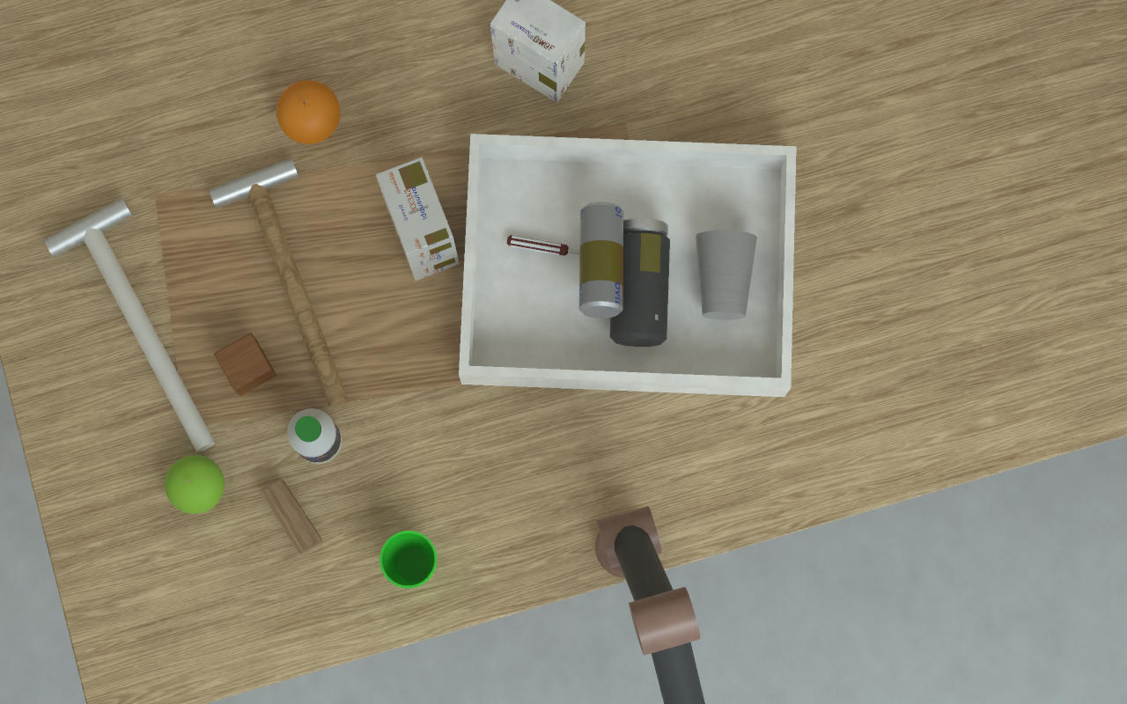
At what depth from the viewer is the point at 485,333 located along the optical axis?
268.8 centimetres

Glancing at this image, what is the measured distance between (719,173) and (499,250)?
0.963 ft

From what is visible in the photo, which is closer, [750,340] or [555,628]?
[750,340]

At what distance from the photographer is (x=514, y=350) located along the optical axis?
8.808 ft

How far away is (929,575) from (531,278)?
985mm

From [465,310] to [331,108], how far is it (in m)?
0.308

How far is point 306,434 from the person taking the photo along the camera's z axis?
2.555m

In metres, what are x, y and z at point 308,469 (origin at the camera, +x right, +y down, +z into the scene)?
(-0.314, 0.145, 2.665)

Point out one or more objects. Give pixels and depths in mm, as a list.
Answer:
- cup (408, 559): 2643 mm

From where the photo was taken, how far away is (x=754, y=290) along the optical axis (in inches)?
106.19

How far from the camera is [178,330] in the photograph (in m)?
2.693

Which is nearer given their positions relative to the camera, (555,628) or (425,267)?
(425,267)

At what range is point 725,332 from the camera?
8.820ft

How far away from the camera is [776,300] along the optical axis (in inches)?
106.11

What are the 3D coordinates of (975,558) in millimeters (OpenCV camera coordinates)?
(636, 319, 3347)

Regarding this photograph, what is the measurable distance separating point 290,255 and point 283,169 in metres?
0.109

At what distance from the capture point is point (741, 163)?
106.26 inches
